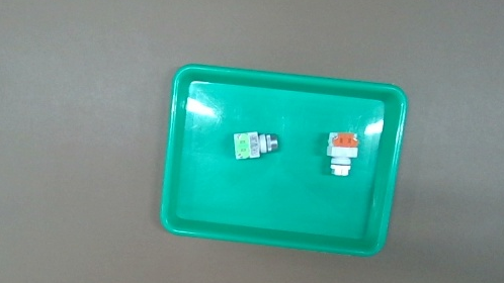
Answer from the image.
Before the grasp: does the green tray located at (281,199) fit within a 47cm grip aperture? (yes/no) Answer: yes
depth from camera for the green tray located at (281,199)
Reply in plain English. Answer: In this image, the depth of the green tray located at (281,199) is roughly 60.3cm.
